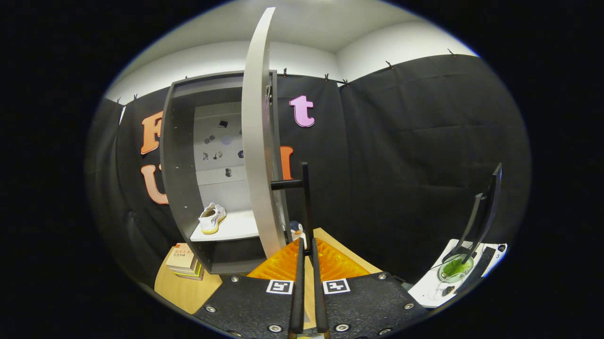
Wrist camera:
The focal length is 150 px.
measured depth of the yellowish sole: 16.8 inches
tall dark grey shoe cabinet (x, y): (181, 155)
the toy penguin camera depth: Not in this picture
